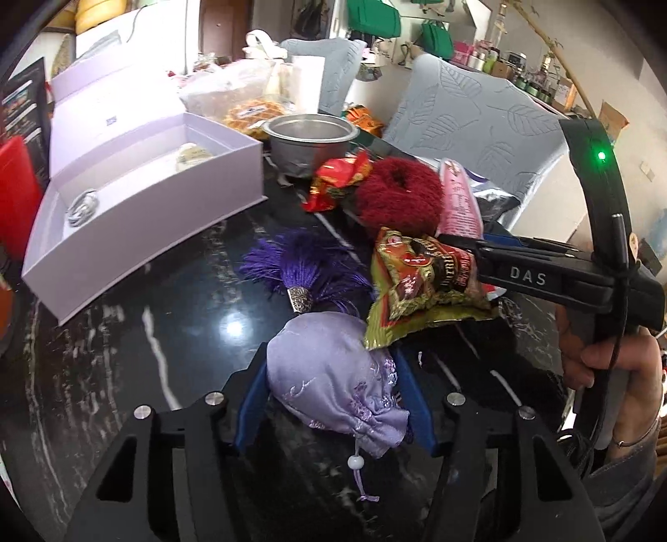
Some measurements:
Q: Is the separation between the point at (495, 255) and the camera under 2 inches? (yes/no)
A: No.
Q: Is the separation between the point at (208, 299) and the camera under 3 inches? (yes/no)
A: No.
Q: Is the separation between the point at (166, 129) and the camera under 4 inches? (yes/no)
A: No.
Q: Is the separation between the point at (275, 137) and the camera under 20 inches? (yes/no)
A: Yes.
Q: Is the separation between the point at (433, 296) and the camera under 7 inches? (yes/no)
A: Yes.
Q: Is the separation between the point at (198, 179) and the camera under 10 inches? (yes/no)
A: Yes.
